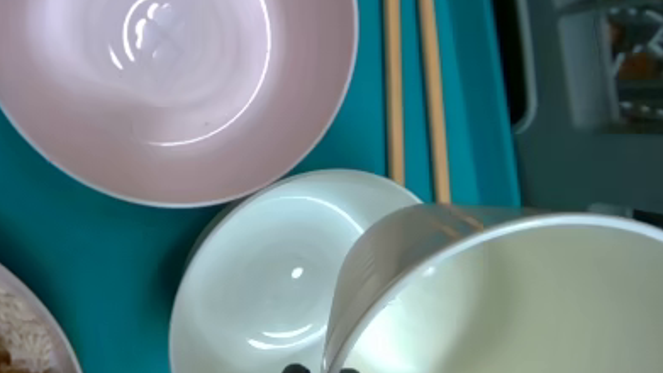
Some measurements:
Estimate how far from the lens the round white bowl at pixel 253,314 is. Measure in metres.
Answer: The camera is 0.242 m from the round white bowl at pixel 253,314.
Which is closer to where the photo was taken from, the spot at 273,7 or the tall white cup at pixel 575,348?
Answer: The tall white cup at pixel 575,348 is the nearer one.
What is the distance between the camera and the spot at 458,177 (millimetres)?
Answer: Somewhere near 284 mm.
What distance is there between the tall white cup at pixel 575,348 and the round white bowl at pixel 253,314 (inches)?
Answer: They're about 5.8 in apart.
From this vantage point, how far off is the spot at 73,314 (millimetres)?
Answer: Looks like 214 mm.
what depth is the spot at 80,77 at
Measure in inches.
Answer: Around 7.7 in.
